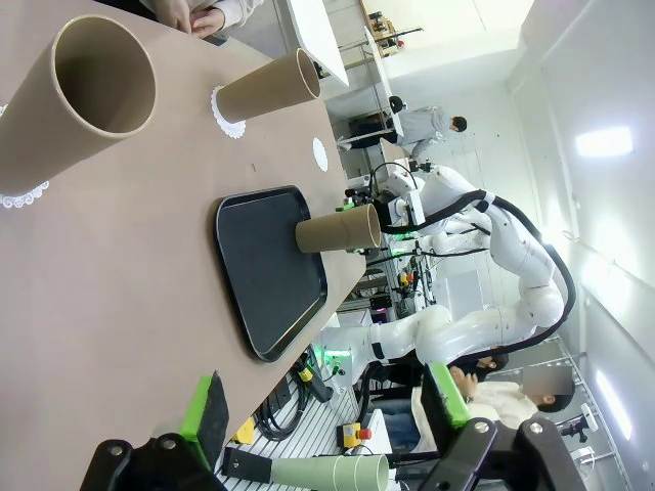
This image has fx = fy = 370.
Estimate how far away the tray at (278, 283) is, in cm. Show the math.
Real size ≈ 26.1 cm
Edges: (252, 193), (291, 341)
Size in the image = √((291 − 252)² + (341 − 193)²) = 153 px
Depth = focal length × real size / size in the image = 370 × 26.1 / 153 = 63.1 cm
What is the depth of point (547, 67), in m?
3.340
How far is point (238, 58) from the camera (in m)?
0.661
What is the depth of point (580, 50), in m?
2.559
